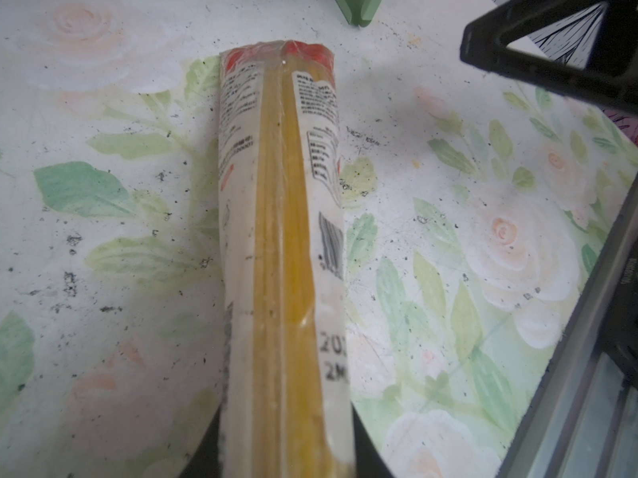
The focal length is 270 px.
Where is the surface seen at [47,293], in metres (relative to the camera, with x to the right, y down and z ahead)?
(-0.130, 0.025, 0.114)

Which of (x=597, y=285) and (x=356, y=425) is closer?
(x=356, y=425)

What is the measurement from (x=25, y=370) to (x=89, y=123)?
12.8 cm

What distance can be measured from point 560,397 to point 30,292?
33.4cm

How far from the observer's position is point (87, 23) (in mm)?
168

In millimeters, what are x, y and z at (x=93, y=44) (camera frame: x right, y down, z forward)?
(-157, -127, 164)

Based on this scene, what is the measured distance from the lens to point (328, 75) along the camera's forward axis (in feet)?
0.540

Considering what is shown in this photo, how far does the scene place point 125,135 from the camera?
6.03 inches

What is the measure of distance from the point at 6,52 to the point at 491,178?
0.389 meters

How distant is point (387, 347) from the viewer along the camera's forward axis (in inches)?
6.95

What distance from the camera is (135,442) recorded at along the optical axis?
11.2 centimetres

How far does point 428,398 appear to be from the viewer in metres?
0.177

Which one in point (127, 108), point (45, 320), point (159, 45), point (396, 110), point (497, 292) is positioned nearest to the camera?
point (45, 320)

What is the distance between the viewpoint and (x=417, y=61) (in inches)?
12.19

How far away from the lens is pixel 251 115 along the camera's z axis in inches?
4.92

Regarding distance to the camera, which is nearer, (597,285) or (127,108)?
(127,108)

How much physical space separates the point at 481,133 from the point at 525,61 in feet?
0.635
